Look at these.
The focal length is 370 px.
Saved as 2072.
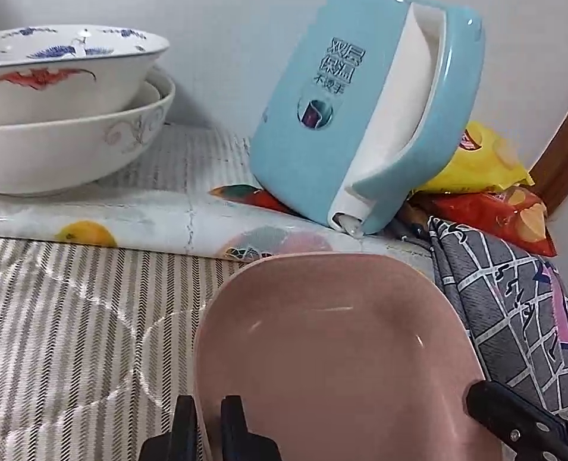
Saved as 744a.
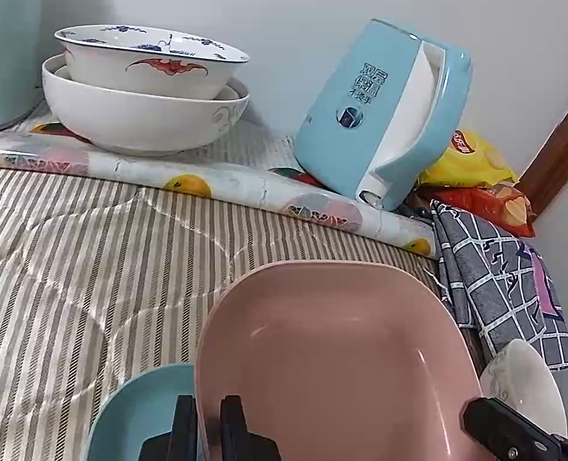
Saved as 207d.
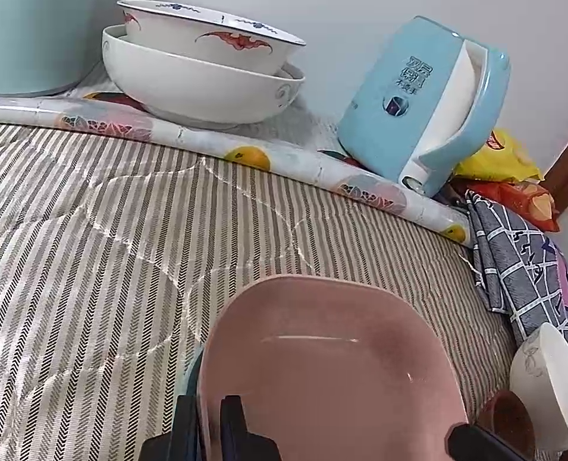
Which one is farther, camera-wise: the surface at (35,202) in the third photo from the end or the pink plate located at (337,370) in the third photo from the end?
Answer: Between the pink plate located at (337,370) in the third photo from the end and the surface at (35,202) in the third photo from the end, the one that lies farther from the camera is the surface at (35,202) in the third photo from the end.
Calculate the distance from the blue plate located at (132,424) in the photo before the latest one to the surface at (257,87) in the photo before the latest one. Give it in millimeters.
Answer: Going straight from the blue plate located at (132,424) in the photo before the latest one to the surface at (257,87) in the photo before the latest one covers 418 mm.
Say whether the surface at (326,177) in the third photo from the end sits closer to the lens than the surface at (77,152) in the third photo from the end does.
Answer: no
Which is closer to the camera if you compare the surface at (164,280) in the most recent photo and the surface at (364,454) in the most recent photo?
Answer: From the camera's viewpoint, the closer of the surface at (164,280) in the most recent photo and the surface at (364,454) in the most recent photo is the surface at (364,454) in the most recent photo.
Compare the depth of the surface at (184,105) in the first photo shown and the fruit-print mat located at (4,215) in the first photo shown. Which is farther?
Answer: Between the surface at (184,105) in the first photo shown and the fruit-print mat located at (4,215) in the first photo shown, the one lying at greater depth is the surface at (184,105) in the first photo shown.
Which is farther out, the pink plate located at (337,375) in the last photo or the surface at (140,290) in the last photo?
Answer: Between the pink plate located at (337,375) in the last photo and the surface at (140,290) in the last photo, the one lying at greater depth is the surface at (140,290) in the last photo.
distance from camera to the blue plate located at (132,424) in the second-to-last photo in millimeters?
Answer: The depth of the blue plate located at (132,424) in the second-to-last photo is 138 mm.
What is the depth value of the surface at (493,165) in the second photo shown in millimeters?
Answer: Along the camera's viewing axis, the surface at (493,165) in the second photo shown is 456 mm out.
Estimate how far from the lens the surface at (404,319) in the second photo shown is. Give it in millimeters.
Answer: The surface at (404,319) in the second photo shown appears at a camera distance of 176 mm.
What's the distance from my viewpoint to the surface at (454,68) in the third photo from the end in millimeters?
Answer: The surface at (454,68) in the third photo from the end lies at roughly 184 mm from the camera.
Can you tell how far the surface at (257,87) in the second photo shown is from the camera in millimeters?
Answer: The range from the camera to the surface at (257,87) in the second photo shown is 451 mm.
